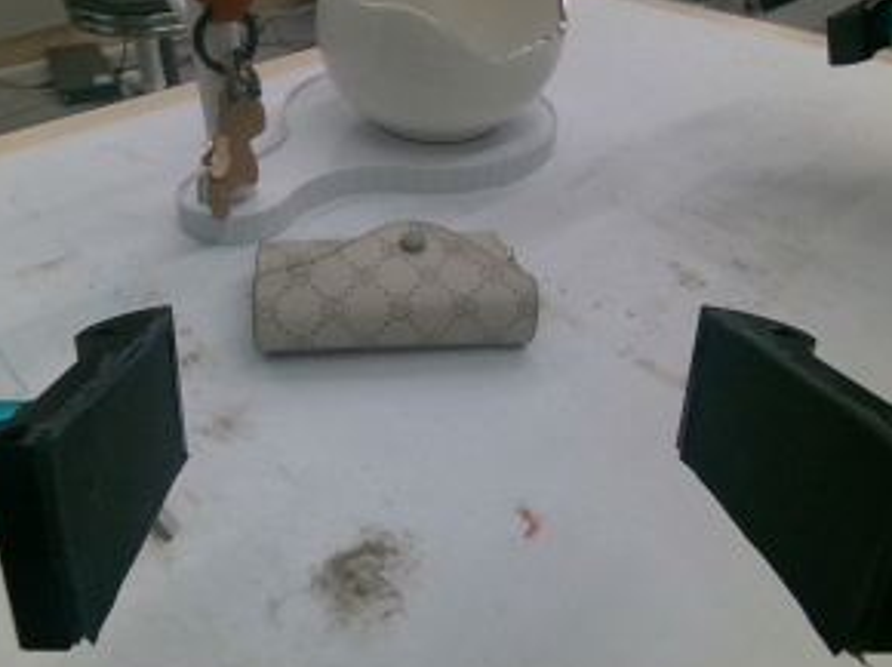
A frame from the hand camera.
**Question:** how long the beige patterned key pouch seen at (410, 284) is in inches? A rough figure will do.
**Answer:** A ruler laid along the beige patterned key pouch seen at (410, 284) would read about 4 inches.

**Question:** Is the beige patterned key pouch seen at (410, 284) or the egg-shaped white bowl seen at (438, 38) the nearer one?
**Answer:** Of the beige patterned key pouch seen at (410, 284) and the egg-shaped white bowl seen at (438, 38), the shallower in depth is the beige patterned key pouch.

